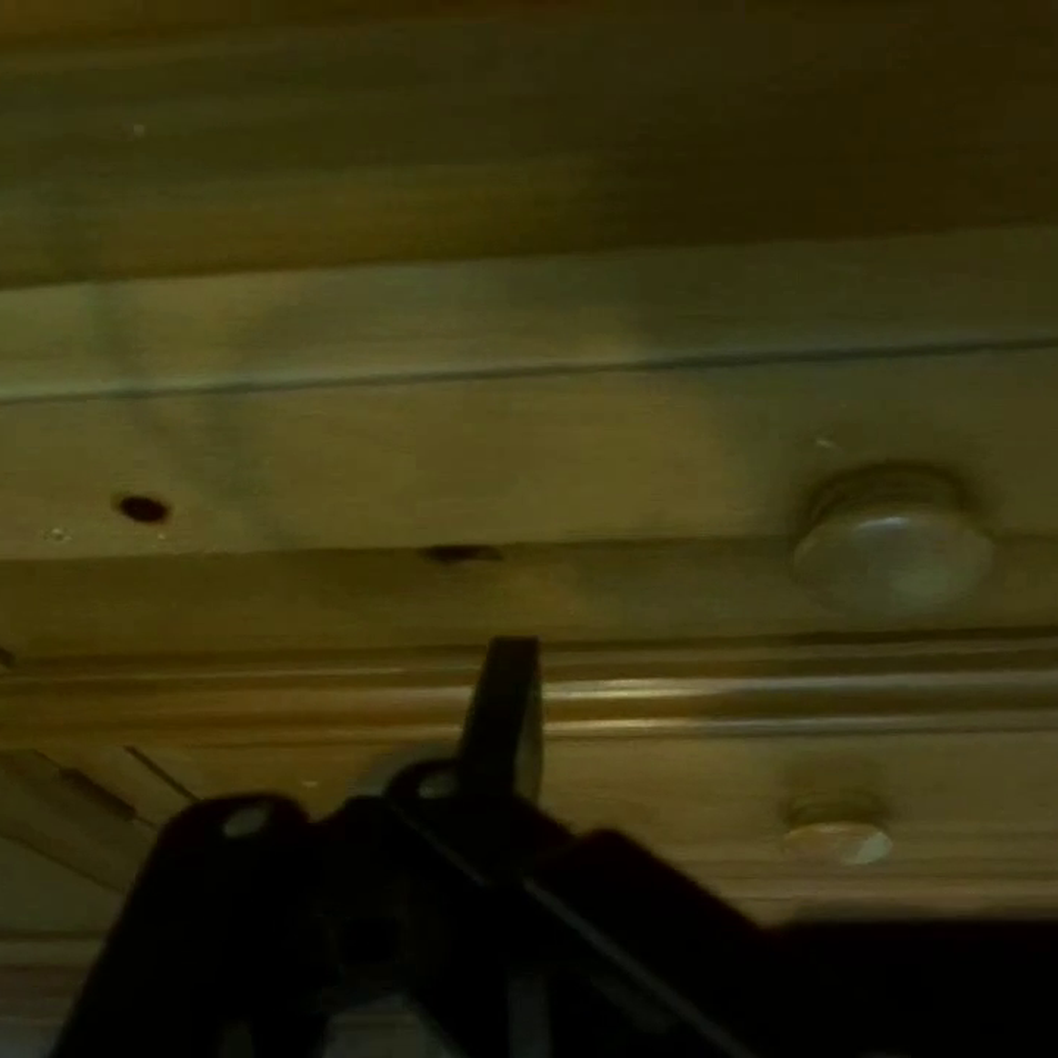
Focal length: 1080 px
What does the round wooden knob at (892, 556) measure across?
0.041 m
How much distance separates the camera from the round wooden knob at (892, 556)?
0.232 m
